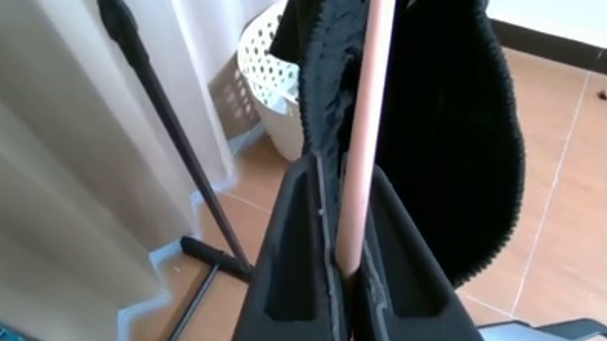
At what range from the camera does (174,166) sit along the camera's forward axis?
111.4cm

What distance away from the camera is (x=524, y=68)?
61.58 inches

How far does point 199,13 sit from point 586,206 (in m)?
1.043

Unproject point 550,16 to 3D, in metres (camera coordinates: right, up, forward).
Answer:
(0.734, 0.458, 1.507)

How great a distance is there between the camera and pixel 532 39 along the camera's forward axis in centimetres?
156.3

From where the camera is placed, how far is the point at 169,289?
126.9 centimetres

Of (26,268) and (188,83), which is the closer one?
(26,268)

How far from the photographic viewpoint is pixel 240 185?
1.456 m

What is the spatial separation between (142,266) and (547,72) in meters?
1.297

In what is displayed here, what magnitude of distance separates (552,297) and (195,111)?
0.927m

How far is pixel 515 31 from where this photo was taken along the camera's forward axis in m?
1.577

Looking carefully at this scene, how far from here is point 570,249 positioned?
47.60 inches

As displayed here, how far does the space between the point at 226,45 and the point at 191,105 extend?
0.159 m

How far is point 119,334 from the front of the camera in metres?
1.148

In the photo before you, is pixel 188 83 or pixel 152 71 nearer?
pixel 152 71

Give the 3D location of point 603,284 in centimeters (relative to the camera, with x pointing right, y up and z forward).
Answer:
(69.4, -26.6, 114.9)

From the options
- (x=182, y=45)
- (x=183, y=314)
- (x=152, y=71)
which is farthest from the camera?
(x=183, y=314)

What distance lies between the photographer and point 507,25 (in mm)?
1582

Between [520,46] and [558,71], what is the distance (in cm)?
14.2

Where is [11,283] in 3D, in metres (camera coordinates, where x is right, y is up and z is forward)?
(-0.485, -0.188, 0.813)

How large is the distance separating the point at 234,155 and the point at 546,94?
937 millimetres

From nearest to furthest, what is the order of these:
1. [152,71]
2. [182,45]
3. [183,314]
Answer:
1. [152,71]
2. [182,45]
3. [183,314]

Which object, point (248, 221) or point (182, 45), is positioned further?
point (248, 221)
